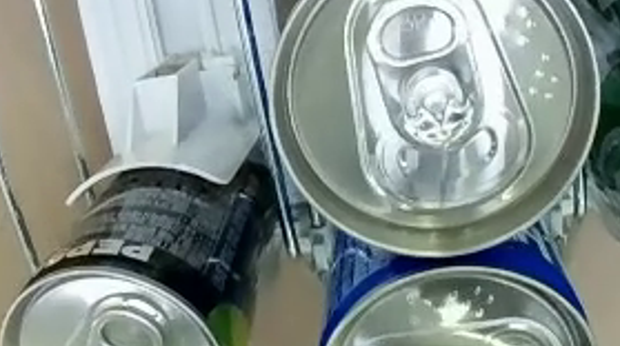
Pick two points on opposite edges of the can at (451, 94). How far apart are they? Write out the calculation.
Real size: about 5.1 cm
Edges: (283, 37), (590, 142)
Size in the image = sqrt((590 - 283)^2 + (142 - 37)^2) = 324 px
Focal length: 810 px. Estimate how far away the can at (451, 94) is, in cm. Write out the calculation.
Distance = focal length * real size / size in the image = 810 * 5.1 / 324 = 12.8 cm
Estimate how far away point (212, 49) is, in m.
0.260
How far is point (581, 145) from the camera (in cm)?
12.5
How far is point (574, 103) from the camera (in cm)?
12.3
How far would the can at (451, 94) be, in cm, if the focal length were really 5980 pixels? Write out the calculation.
Distance = focal length * real size / size in the image = 5980 * 5.1 / 324 = 94.1 cm
